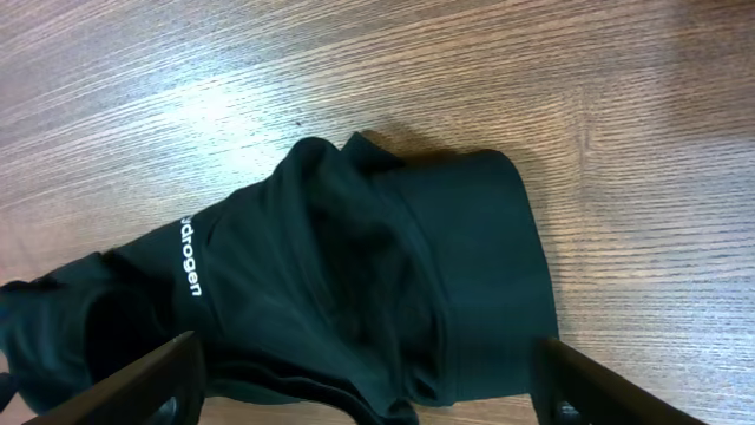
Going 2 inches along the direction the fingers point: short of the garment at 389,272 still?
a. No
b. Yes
b
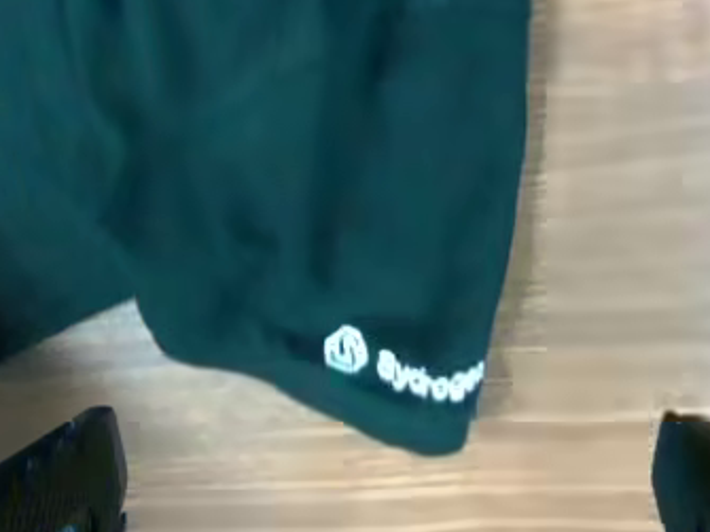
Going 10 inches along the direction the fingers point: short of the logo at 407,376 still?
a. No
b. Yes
a
